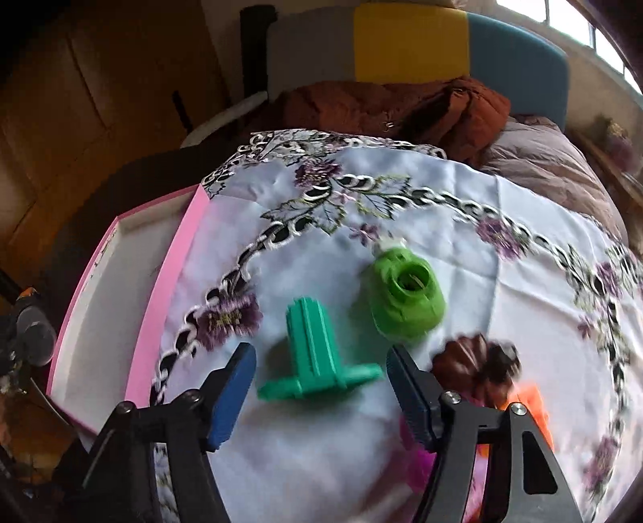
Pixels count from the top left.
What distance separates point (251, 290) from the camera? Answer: 20.2 centimetres
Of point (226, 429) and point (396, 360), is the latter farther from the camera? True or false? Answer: true
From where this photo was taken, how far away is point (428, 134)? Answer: 41.9 centimetres
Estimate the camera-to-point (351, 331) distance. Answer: 17.6 centimetres
